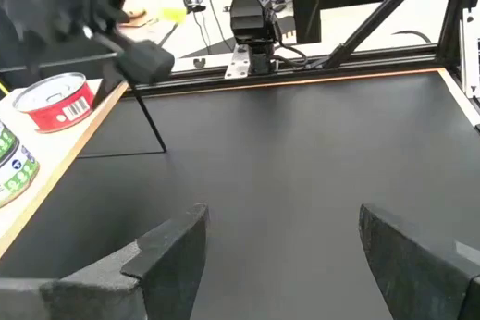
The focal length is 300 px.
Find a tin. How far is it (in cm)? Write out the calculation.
Pixel: (54, 101)
Opposite edges: (30, 115), (89, 87)
Size in pixels = √((89 − 30)² + (115 − 87)²) = 65 px
Real size ≈ 7.1 cm
Distance = focal length × real size / size in pixels = 300 × 7.1 / 65 = 32.8 cm
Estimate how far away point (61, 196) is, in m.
0.508
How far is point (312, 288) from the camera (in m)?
0.325
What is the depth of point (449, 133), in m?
0.459
